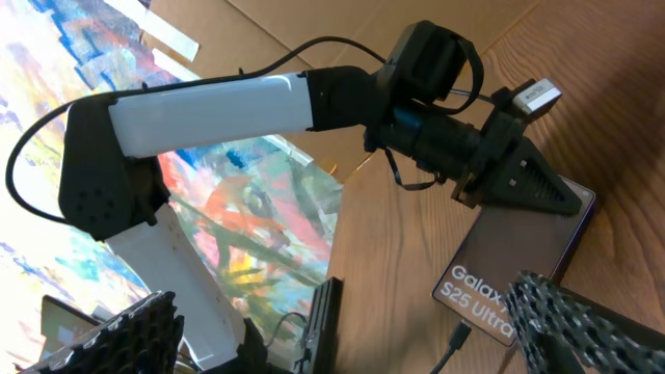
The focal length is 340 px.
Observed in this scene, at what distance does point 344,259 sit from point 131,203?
16.90 inches

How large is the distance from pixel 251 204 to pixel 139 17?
56.2 cm

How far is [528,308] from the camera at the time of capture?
3.25 inches

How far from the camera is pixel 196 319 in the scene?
37.6 centimetres

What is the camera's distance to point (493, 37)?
63.8 cm

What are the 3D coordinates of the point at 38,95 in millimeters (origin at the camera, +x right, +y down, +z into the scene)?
(-797, -248, 916)

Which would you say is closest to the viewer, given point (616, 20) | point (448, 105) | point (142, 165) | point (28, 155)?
point (142, 165)

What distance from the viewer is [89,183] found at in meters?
0.274

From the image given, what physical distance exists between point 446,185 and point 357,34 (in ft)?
1.218

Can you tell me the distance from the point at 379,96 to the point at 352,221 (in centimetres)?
43.0

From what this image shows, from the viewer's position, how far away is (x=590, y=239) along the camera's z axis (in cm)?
28.8

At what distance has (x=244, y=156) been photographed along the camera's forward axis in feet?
3.069

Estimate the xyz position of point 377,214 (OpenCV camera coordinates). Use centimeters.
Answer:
(9.1, 5.5, 63.9)

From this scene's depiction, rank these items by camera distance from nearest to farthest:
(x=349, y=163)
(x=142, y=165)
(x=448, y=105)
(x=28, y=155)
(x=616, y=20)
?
(x=142, y=165)
(x=616, y=20)
(x=448, y=105)
(x=349, y=163)
(x=28, y=155)

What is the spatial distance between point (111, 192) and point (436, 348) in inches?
13.79

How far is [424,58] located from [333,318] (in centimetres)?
41.5

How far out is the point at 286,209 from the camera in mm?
1039

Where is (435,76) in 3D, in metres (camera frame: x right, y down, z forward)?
(0.102, -0.104, 0.321)

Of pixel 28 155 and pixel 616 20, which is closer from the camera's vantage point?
pixel 616 20

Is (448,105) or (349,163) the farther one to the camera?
(349,163)

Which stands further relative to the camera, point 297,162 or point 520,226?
point 297,162

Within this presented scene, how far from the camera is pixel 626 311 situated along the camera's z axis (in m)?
0.239

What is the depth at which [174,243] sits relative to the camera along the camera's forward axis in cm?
35.0
